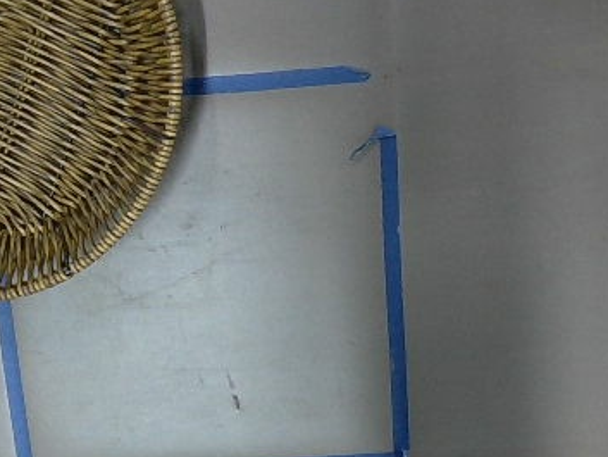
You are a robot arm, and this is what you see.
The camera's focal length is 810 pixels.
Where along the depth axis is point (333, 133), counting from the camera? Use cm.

approx. 45.8 centimetres

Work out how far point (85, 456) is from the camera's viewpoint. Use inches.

approx. 19.2 inches

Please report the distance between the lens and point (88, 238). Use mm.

approx. 434 millimetres

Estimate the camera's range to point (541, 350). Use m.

approx. 0.480 metres

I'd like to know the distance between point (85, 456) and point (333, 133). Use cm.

approx. 24.6 centimetres

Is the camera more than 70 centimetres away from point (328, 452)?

no

